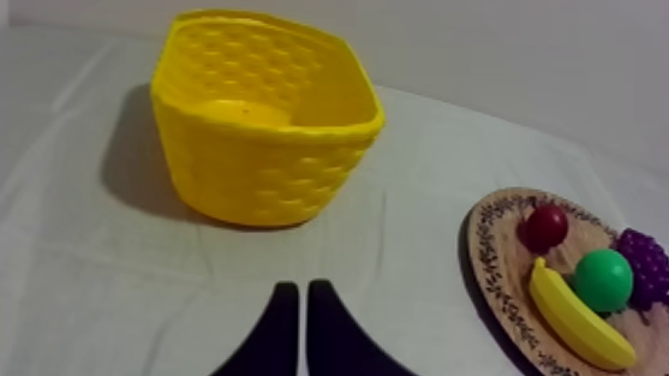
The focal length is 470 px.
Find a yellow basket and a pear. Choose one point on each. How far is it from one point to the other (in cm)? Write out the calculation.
Yellow basket: at (255, 179), depth ≈ 35.6 cm
Pear: at (603, 280), depth ≈ 38.2 cm
Offset across the image ≈ 34.8 cm
Depth offset = 38.2 - 35.6 = 2.6 cm
Straight-line distance = √(offset across the image² + depth offset²) = √(34.8² + 2.6²) = 34.9 cm
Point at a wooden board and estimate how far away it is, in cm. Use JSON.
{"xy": [499, 269], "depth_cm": 42.8}
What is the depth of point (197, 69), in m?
0.495
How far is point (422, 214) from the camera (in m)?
0.486
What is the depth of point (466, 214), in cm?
50.5
